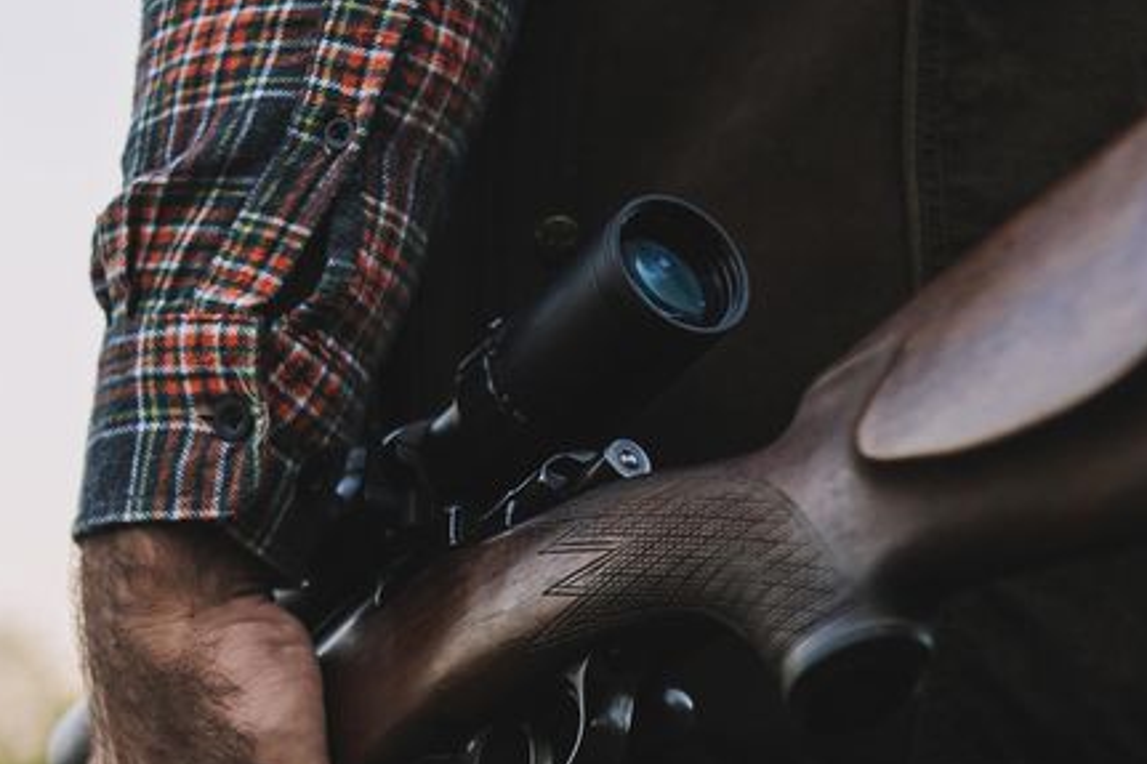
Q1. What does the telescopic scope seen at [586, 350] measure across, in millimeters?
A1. 47 millimeters

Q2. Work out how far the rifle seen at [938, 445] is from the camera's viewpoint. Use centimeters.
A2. 88.5 centimeters

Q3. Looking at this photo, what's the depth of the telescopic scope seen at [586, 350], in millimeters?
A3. 998 millimeters

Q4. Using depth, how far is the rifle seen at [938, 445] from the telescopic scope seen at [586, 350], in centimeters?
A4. 14.6 centimeters

